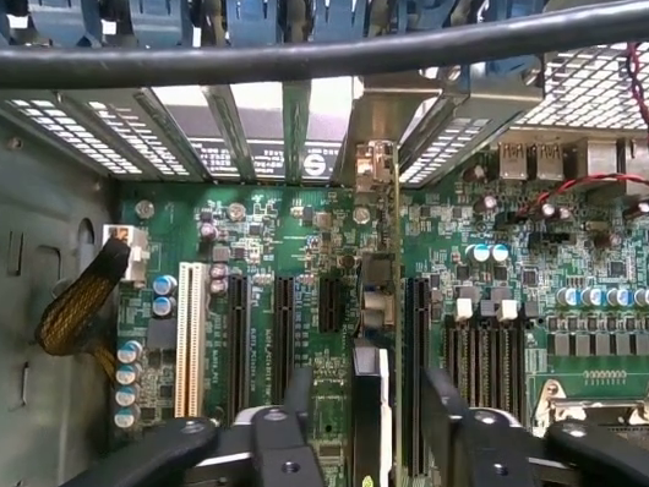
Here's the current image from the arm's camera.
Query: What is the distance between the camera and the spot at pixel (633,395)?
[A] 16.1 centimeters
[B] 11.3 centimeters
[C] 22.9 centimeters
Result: [C] 22.9 centimeters
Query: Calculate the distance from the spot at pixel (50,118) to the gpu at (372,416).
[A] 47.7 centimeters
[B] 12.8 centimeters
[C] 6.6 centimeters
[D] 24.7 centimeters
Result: [B] 12.8 centimeters
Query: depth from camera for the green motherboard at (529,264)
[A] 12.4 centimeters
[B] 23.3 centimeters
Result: [B] 23.3 centimeters
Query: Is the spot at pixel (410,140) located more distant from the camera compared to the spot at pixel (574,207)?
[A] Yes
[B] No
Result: [B] No
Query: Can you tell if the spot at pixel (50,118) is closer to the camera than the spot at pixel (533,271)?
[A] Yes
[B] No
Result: [A] Yes
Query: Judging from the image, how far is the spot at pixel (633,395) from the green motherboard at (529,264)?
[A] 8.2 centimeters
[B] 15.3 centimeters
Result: [A] 8.2 centimeters
